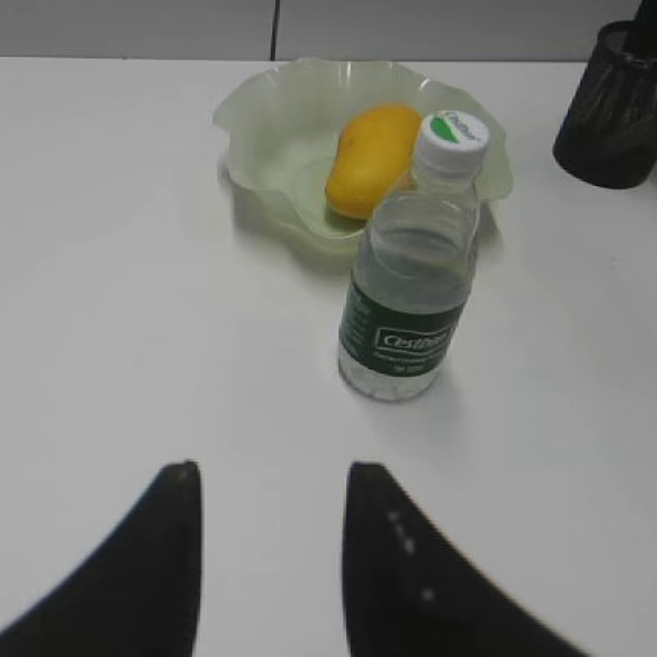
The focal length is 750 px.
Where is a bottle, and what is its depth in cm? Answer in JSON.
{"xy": [417, 254], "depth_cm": 36.4}
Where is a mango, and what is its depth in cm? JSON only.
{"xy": [376, 142], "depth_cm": 53.3}
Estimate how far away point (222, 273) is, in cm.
50.6
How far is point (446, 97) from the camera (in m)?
0.591
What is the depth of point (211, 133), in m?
0.619
